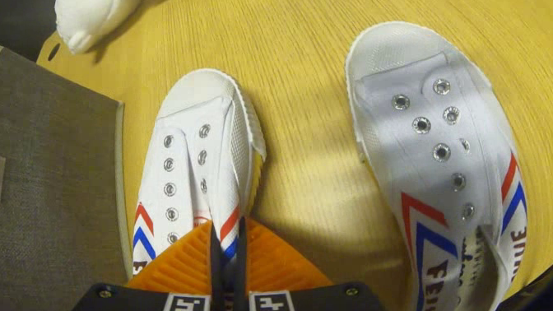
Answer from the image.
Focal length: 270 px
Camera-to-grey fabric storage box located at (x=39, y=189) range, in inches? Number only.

5.9

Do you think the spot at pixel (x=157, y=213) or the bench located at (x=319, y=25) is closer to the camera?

spot at pixel (x=157, y=213)

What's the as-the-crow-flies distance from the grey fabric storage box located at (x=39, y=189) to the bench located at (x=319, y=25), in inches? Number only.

10.9

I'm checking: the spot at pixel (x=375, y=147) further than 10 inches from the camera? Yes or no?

no

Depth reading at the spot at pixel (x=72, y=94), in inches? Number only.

8.0

